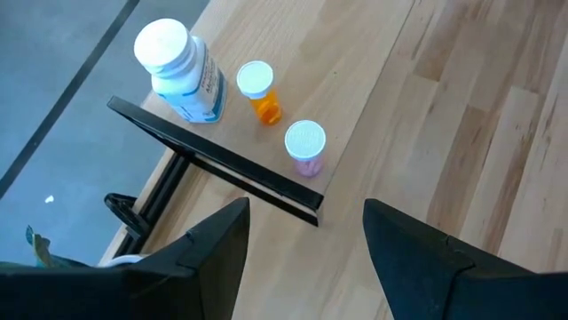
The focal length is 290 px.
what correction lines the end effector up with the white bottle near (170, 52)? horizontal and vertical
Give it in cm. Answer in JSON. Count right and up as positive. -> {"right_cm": -8.7, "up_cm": 5.9}
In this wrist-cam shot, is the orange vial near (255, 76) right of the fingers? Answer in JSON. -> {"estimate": false}
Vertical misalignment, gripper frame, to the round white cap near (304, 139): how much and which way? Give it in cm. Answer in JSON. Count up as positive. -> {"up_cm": 0.6}
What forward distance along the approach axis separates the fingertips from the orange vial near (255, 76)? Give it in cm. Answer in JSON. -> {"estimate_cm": 11.3}
